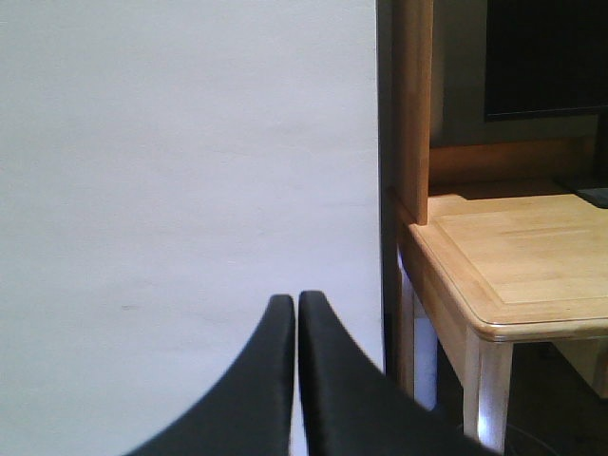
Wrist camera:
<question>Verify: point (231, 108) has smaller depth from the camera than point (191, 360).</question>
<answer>Yes</answer>
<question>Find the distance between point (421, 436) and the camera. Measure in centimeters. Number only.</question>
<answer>6.2</answer>
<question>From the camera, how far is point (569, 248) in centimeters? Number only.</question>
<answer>67.1</answer>
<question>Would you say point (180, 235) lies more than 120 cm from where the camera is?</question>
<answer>No</answer>
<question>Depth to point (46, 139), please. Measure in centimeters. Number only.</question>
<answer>76.0</answer>
